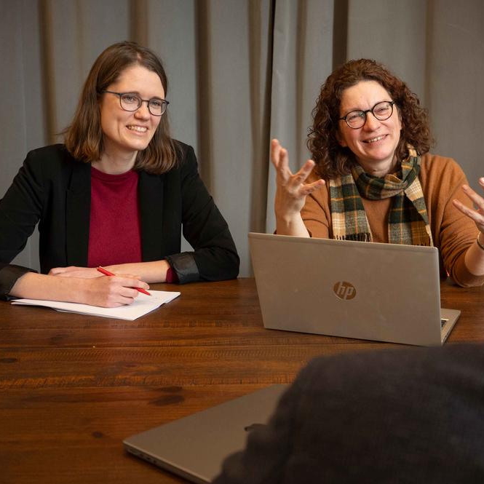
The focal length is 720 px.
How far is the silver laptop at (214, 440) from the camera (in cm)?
95.4
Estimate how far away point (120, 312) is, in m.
1.664
